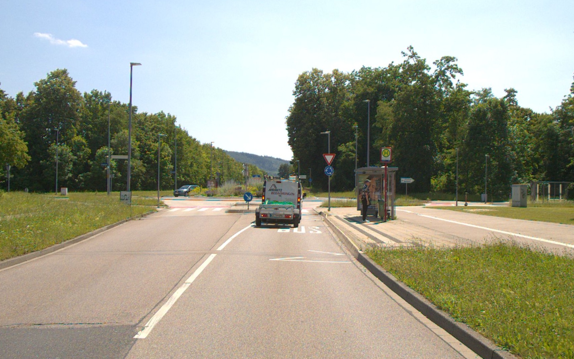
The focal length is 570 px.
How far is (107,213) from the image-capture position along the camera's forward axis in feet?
90.6

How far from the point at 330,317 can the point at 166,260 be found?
21.1ft

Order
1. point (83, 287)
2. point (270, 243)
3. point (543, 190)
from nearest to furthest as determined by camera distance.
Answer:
point (83, 287), point (270, 243), point (543, 190)

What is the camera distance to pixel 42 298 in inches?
322

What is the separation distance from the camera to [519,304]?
691cm

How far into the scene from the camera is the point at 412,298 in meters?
7.97

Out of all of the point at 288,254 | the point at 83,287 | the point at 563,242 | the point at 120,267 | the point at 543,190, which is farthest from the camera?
the point at 543,190

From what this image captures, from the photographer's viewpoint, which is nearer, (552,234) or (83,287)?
(83,287)

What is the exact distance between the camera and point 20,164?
40365 mm

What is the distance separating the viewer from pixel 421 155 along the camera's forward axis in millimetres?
77304

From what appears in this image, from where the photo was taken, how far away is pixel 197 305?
7.63m

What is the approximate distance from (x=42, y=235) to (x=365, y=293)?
34.4 feet

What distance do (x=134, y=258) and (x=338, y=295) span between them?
19.9 feet

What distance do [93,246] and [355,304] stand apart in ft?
33.6

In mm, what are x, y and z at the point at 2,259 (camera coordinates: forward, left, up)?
(11581, 5731, -1522)

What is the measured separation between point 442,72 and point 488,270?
7341cm

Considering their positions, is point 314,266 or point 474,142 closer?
point 314,266

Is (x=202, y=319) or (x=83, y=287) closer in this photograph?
(x=202, y=319)

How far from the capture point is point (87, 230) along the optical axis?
766 inches

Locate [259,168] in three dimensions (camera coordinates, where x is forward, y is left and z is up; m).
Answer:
(79.89, 3.81, 1.42)

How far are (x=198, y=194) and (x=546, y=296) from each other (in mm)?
56038

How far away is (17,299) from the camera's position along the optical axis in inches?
318

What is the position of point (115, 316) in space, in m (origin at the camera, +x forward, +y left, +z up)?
(6.88, 2.05, -1.57)
